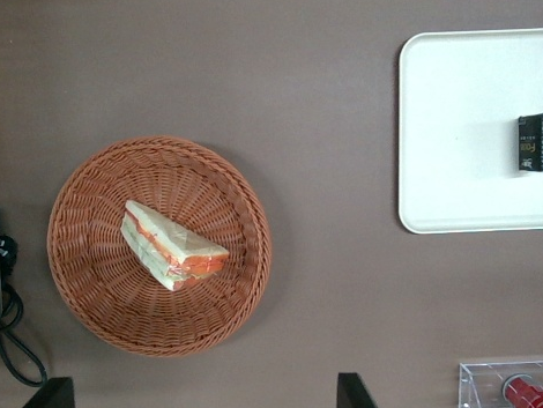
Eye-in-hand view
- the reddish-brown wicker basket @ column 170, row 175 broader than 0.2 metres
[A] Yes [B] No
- A
